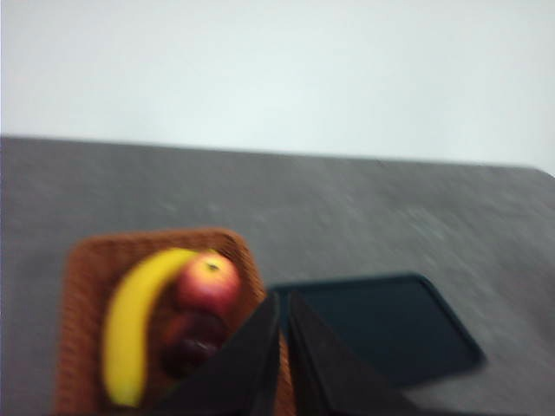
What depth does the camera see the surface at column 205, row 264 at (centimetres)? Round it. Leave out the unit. 43
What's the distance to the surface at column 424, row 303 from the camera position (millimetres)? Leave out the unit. 568
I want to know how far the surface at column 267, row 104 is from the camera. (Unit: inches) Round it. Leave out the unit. 30
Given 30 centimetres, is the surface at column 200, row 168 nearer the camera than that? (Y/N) N
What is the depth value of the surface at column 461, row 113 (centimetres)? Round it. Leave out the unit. 93
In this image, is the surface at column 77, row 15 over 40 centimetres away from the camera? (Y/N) Y
